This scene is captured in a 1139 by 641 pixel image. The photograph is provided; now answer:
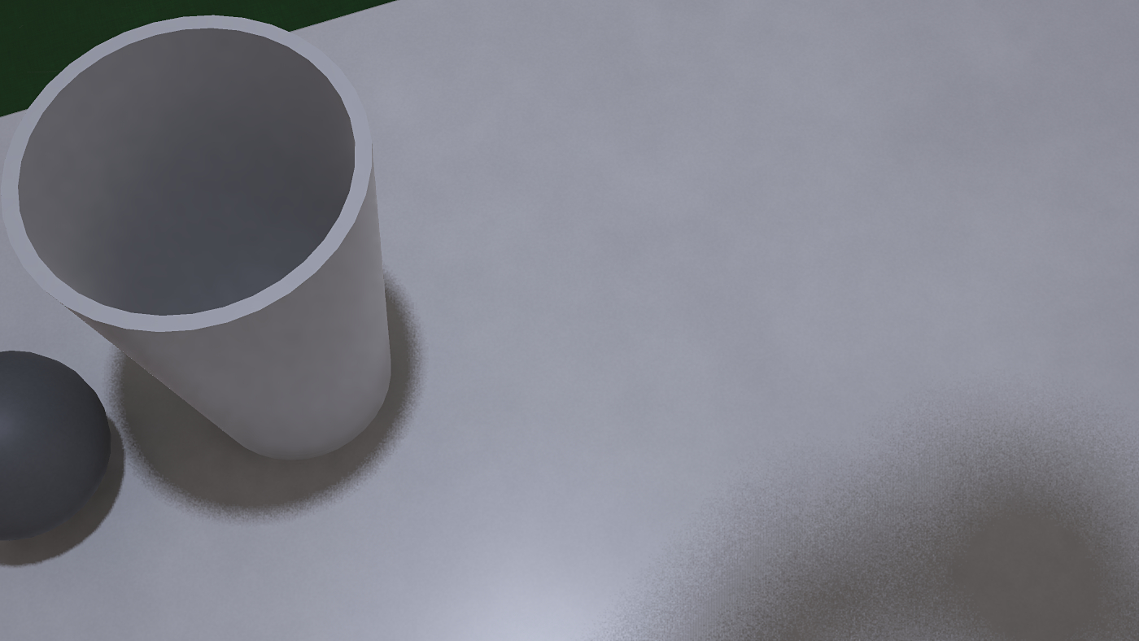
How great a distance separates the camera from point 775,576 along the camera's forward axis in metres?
0.29

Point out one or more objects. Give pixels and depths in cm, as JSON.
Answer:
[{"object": "cup", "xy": [214, 219], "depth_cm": 27.8}]

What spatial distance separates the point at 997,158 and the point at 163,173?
0.22 meters

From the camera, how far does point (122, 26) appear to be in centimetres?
145.6

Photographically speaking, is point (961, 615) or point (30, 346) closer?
point (961, 615)

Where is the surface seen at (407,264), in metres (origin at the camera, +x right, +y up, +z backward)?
(-0.043, 0.015, -0.321)

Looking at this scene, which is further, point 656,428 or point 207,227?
point 656,428

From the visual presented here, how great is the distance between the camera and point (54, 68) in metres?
1.43

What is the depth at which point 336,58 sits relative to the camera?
34.8 centimetres

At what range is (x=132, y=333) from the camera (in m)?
0.21

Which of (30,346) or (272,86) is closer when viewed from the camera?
(272,86)

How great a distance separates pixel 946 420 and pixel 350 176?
158 millimetres

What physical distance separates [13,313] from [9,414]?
64mm

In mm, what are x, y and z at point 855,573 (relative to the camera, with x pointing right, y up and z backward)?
(67, -59, -287)

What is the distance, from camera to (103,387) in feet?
1.01

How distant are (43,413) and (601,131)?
0.16 metres

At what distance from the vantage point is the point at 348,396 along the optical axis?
0.896 ft

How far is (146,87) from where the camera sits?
0.24m
